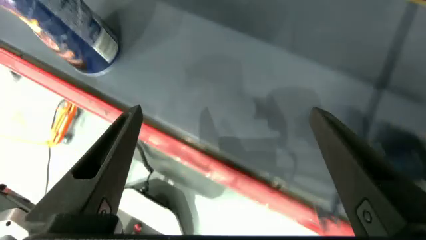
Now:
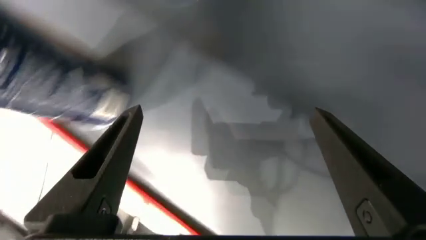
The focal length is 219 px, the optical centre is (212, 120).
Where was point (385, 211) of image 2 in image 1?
on the gripper
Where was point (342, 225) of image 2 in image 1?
[290, 114]
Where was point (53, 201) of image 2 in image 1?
on the gripper
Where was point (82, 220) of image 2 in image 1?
on the gripper
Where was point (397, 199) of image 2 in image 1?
on the gripper
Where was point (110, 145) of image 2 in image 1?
on the gripper
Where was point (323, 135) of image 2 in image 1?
on the gripper
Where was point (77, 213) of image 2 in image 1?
on the gripper
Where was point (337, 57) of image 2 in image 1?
out of view
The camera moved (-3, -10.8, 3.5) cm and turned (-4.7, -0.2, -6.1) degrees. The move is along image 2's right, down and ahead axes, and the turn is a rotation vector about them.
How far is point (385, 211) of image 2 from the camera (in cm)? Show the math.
Match in image 1: it moves with the camera, so can't triangulate
Estimated depth ≈ 7.1 cm
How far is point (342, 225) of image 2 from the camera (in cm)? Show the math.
Match in image 1: (290, 114)
Lens distortion: small
Corrected for the turn = (290, 114) rotated by (4.7, 0.2, 6.1) degrees = (292, 104)
Disparity in y = 104 − 225 = -121 px
Pixels from centre = 104 − 120 = -16 px
Depth = (focal length × move down − pixels from centre × move ahead) ÷ disparity = (219 × (-10.8) − (-16) × 3.5) ÷ (-121) = (-2365.2 − (-56)) ÷ (-121) = -2309.2 ÷ (-121) = 19.1 cm
